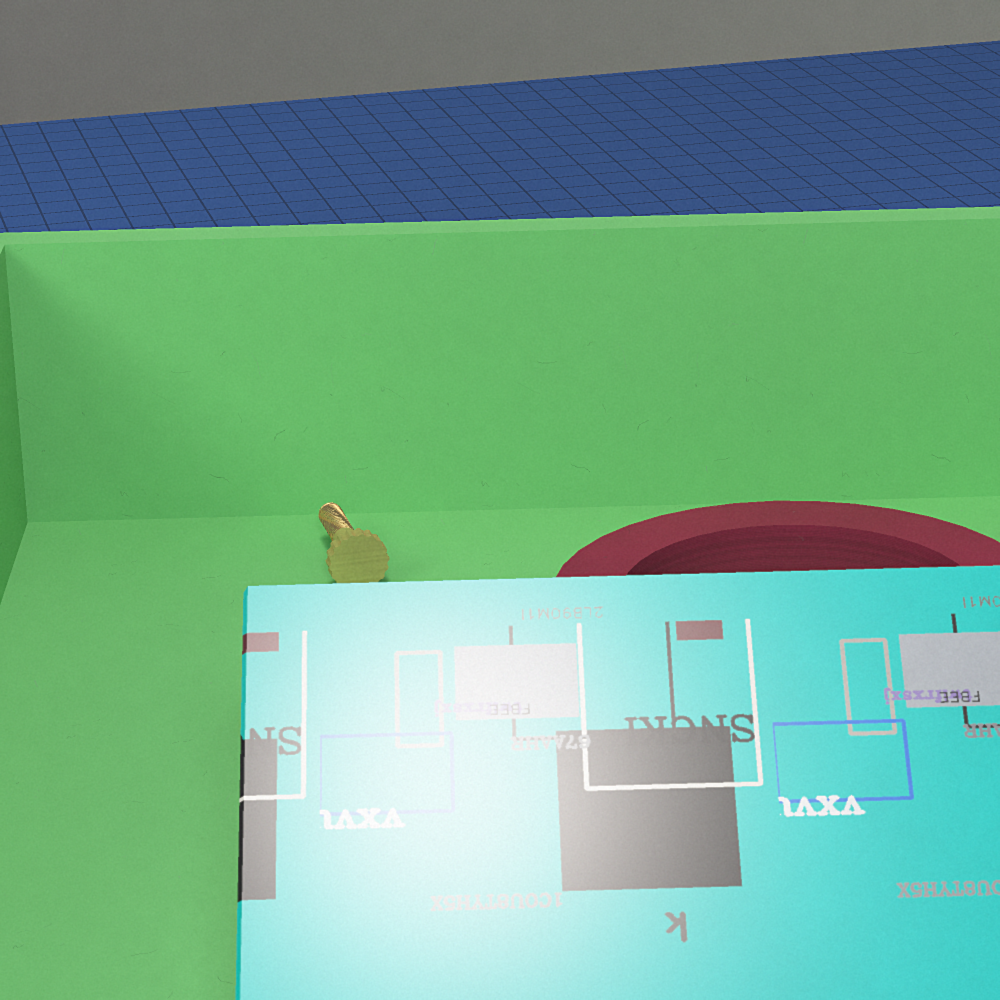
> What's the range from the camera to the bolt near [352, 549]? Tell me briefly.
73.0 centimetres or so.
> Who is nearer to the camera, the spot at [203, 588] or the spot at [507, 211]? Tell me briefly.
the spot at [203, 588]
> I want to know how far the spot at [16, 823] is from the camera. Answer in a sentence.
It's roughly 62.7 centimetres from the lens.
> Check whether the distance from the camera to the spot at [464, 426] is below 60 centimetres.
No
